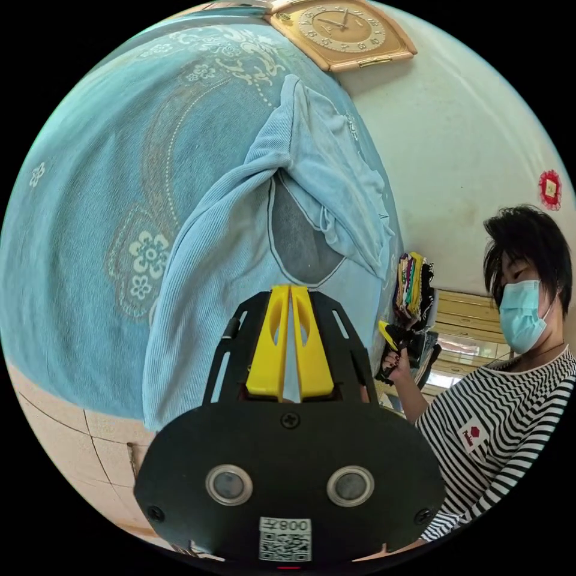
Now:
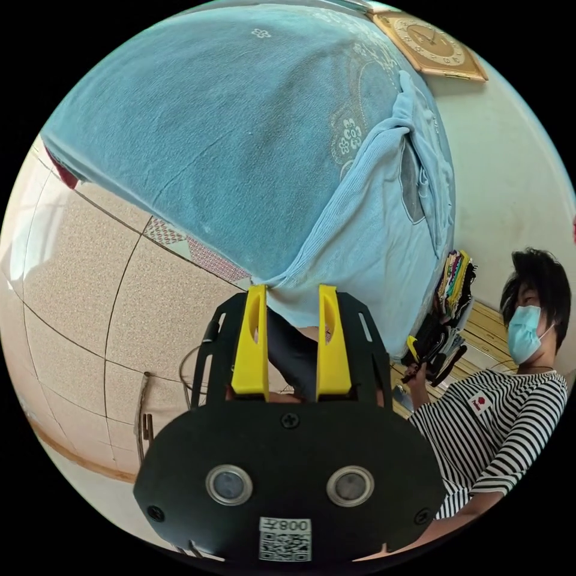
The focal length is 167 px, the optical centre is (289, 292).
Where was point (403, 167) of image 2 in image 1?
[277, 230]
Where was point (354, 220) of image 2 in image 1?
[189, 365]
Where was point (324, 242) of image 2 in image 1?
[156, 408]
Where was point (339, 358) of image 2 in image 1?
moved
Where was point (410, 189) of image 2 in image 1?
[299, 252]
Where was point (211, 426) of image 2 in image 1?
on the gripper
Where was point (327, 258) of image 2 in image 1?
[175, 409]
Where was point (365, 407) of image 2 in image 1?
on the gripper
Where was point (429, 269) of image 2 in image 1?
[374, 295]
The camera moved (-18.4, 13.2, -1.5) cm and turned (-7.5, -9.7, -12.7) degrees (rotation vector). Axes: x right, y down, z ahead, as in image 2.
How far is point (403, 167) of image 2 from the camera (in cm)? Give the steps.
In image 1: (277, 230)
Lens distortion: too large to triangulate
Depth ≈ 23.1 cm
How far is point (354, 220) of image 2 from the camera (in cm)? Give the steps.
In image 1: (189, 365)
Lens distortion: too large to triangulate
Depth ≈ 20.1 cm
